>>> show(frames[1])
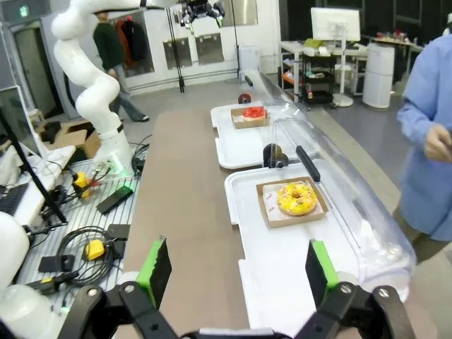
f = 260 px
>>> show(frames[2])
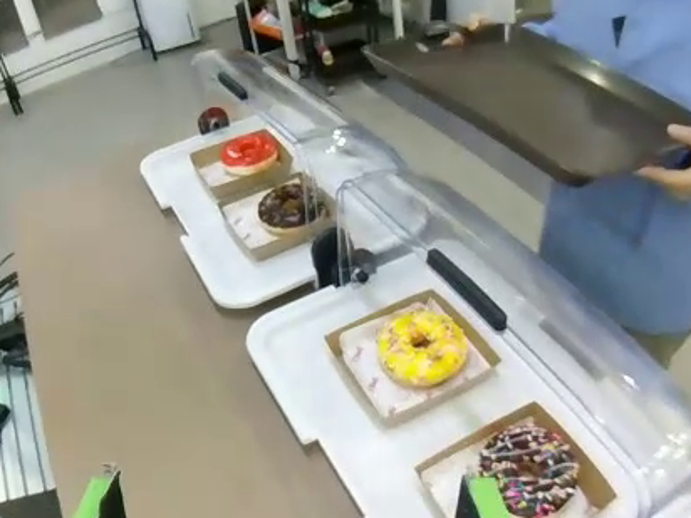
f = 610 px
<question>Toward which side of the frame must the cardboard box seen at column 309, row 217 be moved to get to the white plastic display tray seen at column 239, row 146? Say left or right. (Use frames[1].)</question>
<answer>Left.</answer>
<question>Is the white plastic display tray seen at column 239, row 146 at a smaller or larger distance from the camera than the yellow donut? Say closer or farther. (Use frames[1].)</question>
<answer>Farther.</answer>
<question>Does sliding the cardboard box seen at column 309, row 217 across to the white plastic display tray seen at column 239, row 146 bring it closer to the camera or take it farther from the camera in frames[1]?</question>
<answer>Farther.</answer>
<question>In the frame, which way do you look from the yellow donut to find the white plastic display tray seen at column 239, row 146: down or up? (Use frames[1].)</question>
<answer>Up.</answer>
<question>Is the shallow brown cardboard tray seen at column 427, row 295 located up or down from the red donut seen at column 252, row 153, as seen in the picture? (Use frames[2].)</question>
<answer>Down.</answer>
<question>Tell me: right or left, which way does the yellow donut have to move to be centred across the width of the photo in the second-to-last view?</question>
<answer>Left.</answer>
